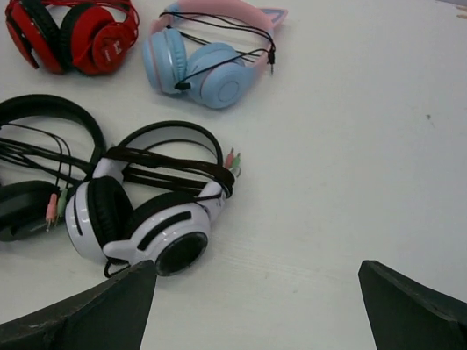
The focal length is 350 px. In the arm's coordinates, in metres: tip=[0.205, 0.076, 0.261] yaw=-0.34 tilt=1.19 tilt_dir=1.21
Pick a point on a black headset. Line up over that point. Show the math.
Black headset: pixel (9, 210)
Where the gripper would land: (244, 309)
Gap right in the picture: about -0.249 m
Gap up in the picture: about 0.095 m
Picture right, in the arm's axes = (cos(yaw), sin(yaw)) = (cos(-0.34), sin(-0.34)) = (0.943, -0.333)
Picture up, in the arm's axes = (-sin(yaw), cos(yaw)) = (0.333, 0.943)
Move = gap right * picture right + gap up * picture up = -0.249 * (0.943, -0.333) + 0.095 * (0.333, 0.943) = (-0.203, 0.173) m
Goal = tip + move = (0.205, 0.076) + (-0.203, 0.173) = (0.002, 0.249) m
Distance to move = sqrt((-0.203)^2 + 0.173^2) = 0.267 m
Lined up already (within 0.02 m)? 0.267 >= 0.02, so no
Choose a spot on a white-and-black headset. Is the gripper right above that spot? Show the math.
White-and-black headset: pixel (165, 231)
Where the gripper would land: (244, 309)
Gap right in the picture: about -0.080 m
Gap up in the picture: about 0.069 m
Picture right, in the arm's axes = (cos(yaw), sin(yaw)) = (cos(-0.34), sin(-0.34)) = (0.943, -0.333)
Picture up, in the arm's axes = (-sin(yaw), cos(yaw)) = (0.333, 0.943)
Move = gap right * picture right + gap up * picture up = -0.080 * (0.943, -0.333) + 0.069 * (0.333, 0.943) = (-0.052, 0.092) m
Goal = tip + move = (0.205, 0.076) + (-0.052, 0.092) = (0.153, 0.168) m
Distance to move = sqrt((-0.052)^2 + 0.092^2) = 0.106 m
Lined up (within 0.02 m)? 0.106 >= 0.02, so no
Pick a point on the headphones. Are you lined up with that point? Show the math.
Headphones: pixel (91, 42)
Where the gripper would land: (244, 309)
Gap right in the picture: about -0.200 m
Gap up in the picture: about 0.325 m
Picture right, in the arm's axes = (cos(yaw), sin(yaw)) = (cos(-0.34), sin(-0.34)) = (0.943, -0.333)
Picture up, in the arm's axes = (-sin(yaw), cos(yaw)) = (0.333, 0.943)
Move = gap right * picture right + gap up * picture up = -0.200 * (0.943, -0.333) + 0.325 * (0.333, 0.943) = (-0.080, 0.373) m
Goal = tip + move = (0.205, 0.076) + (-0.080, 0.373) = (0.125, 0.449) m
Distance to move = sqrt((-0.080)^2 + 0.373^2) = 0.381 m
Lined up (within 0.02 m)? 0.381 >= 0.02, so no
